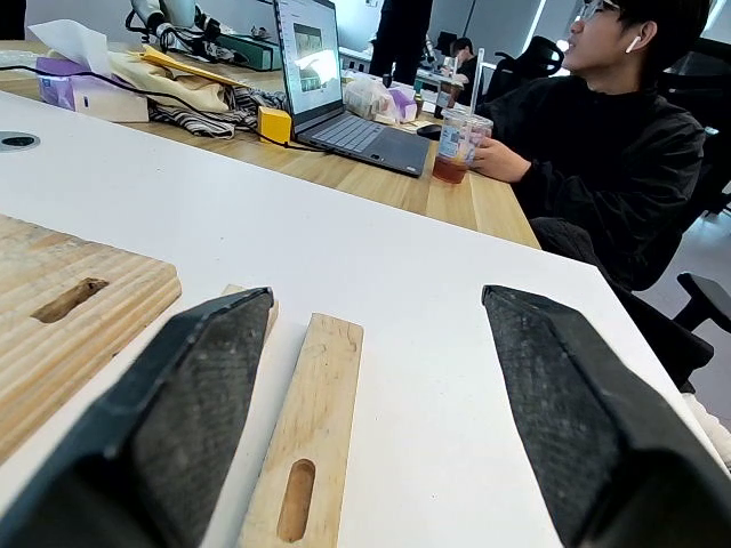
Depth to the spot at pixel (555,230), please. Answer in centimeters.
66.2
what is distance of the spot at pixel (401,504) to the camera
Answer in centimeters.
16.8
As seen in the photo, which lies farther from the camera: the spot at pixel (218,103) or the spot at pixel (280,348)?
spot at pixel (218,103)
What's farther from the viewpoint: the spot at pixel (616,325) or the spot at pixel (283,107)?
spot at pixel (283,107)
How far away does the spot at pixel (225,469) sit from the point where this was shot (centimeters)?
7.4
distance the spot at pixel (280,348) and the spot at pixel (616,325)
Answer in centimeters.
33.7
